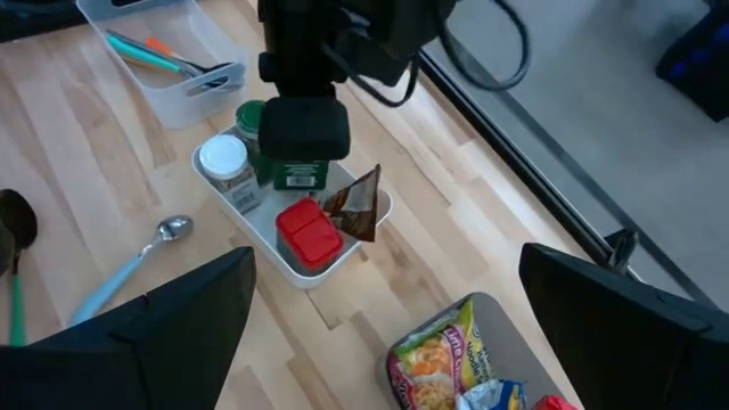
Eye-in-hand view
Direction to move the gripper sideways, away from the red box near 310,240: right.
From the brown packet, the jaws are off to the right as seen in the photo.
